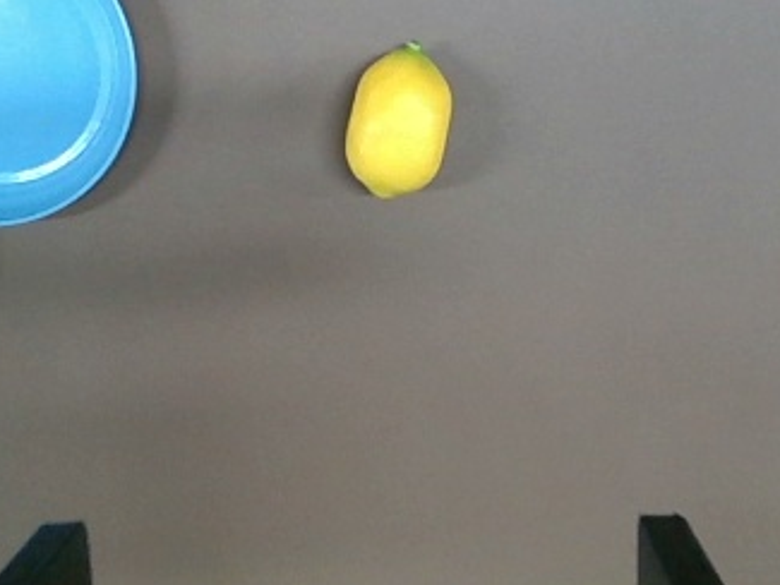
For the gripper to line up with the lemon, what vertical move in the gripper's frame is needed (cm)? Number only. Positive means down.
-5.7
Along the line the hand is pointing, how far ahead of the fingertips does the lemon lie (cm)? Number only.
35.1
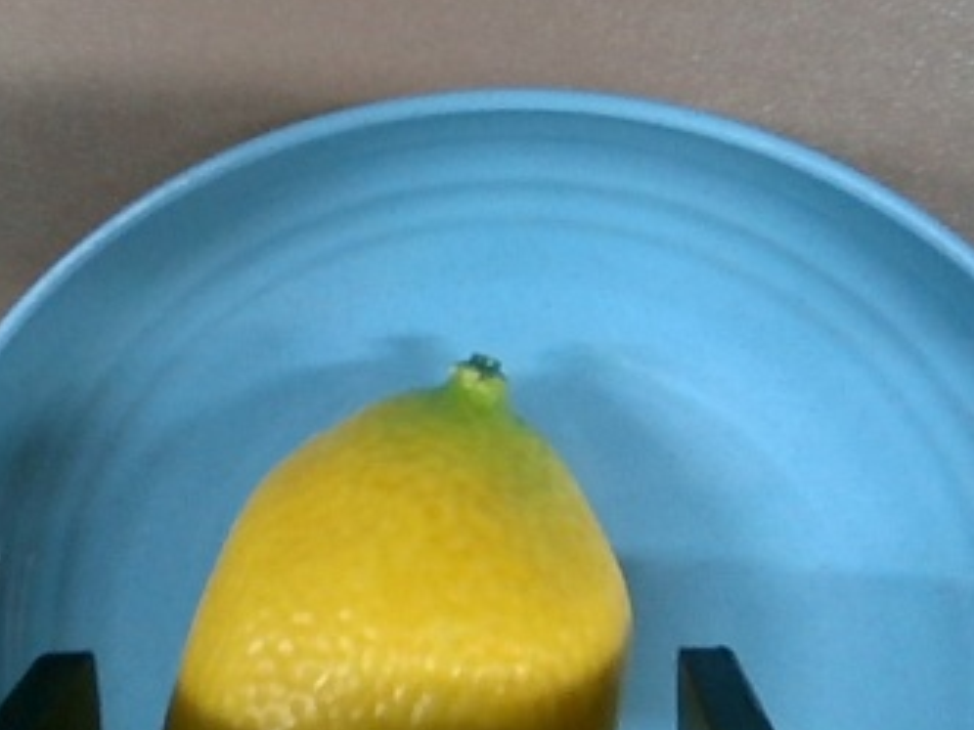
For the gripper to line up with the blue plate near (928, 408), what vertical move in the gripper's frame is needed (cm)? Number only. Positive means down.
-3.8
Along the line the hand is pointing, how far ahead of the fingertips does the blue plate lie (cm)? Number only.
0.8
